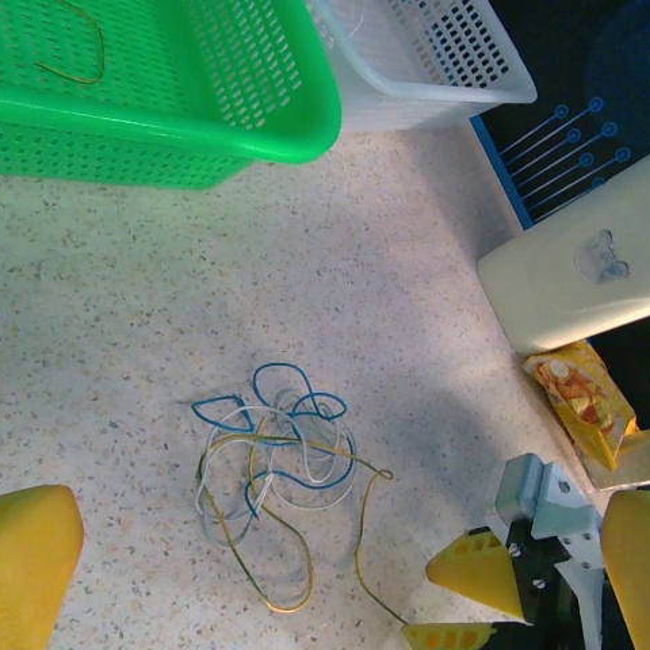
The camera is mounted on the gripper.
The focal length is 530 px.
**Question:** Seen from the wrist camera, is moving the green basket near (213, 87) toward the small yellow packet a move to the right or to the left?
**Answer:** Right.

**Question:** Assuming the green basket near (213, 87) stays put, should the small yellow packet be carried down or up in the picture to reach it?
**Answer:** Up.

